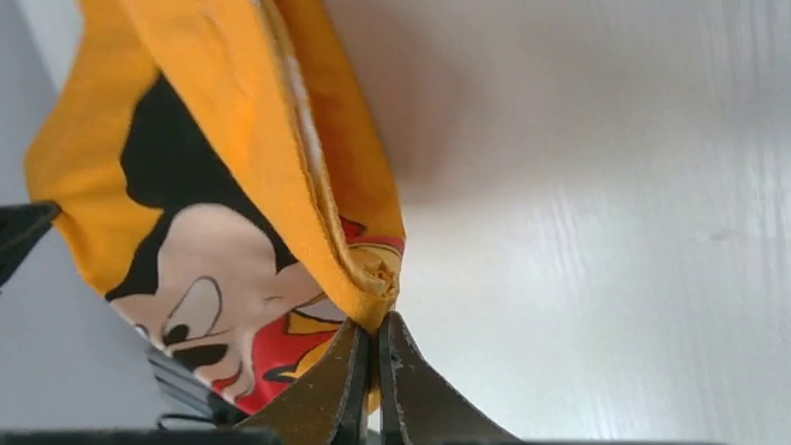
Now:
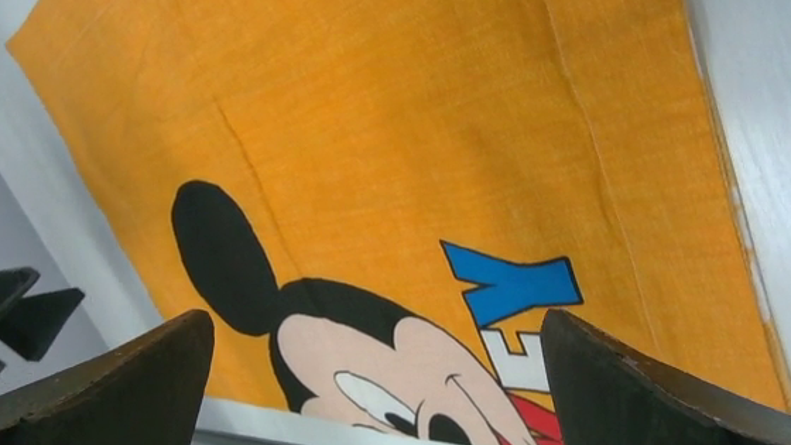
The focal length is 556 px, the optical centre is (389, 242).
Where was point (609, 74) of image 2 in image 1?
out of view
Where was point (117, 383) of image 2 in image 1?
on the gripper
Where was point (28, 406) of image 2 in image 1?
on the gripper
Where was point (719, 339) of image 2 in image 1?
out of view
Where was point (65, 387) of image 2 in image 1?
on the gripper
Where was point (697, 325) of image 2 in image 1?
out of view
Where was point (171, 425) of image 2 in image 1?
on the gripper
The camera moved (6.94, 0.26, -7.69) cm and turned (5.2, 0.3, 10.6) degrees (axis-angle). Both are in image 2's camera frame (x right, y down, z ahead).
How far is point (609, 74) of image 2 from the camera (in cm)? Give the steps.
Match in image 1: out of view, so can't triangulate
Depth ≈ 21.7 cm
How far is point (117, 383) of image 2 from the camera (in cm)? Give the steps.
Match in image 1: it moves with the camera, so can't triangulate
Depth ≈ 9.5 cm
